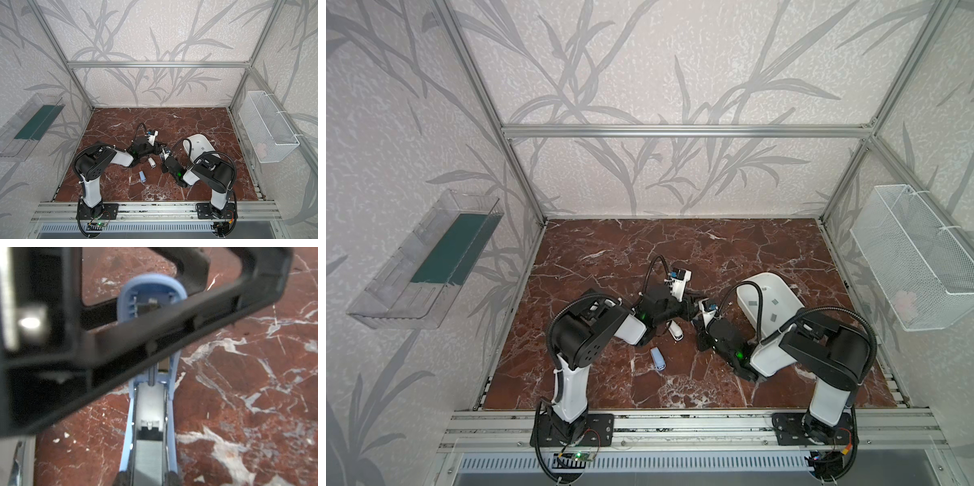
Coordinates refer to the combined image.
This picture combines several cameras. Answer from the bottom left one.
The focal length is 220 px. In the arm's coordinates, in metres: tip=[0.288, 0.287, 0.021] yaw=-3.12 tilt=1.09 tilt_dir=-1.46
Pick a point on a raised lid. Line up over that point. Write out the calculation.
Raised lid: pixel (127, 297)
Where the gripper would land: (141, 481)
Offset right in the image ~ 0.005 m, ignoring height (the point only appears left of the landing spot because of the viewpoint)
Offset up in the image ~ 0.050 m
Image right, in the arm's axes = (cos(yaw), sin(yaw)) = (cos(-3.12), sin(-3.12)) = (-1.000, -0.022)
Image up, in the arm's axes = (-sin(yaw), cos(yaw)) = (0.022, -1.000)
Move = offset right * image right + offset up * image up = 0.005 * (-1.000, -0.022) + 0.050 * (0.022, -1.000) = (-0.004, -0.050) m
Goal = tip + move = (0.288, 0.287) + (-0.004, -0.050) = (0.284, 0.237) m
Length of the move = sqrt((-0.004)**2 + (-0.050)**2) = 0.050 m
Lined up before the move (within 0.02 m)? 0.050 >= 0.02, so no
